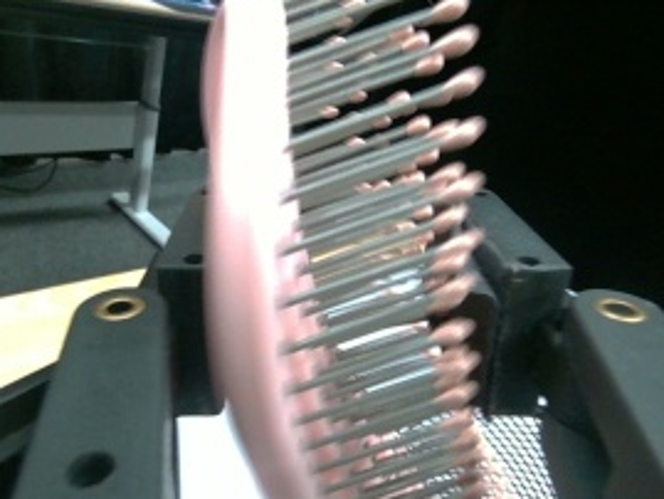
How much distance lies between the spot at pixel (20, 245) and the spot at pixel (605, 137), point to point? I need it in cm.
149.1 centimeters

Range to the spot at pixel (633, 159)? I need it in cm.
106.4 centimeters

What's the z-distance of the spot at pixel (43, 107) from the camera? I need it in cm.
144.9 centimeters

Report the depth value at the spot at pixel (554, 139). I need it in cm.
116.4 centimeters

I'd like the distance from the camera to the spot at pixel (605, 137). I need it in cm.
109.4 centimeters

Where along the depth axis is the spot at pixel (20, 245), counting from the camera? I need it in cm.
146.2 centimeters

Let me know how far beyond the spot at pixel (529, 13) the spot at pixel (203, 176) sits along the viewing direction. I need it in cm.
106.9 centimeters

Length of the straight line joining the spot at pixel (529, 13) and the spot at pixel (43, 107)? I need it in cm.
127.5 centimeters

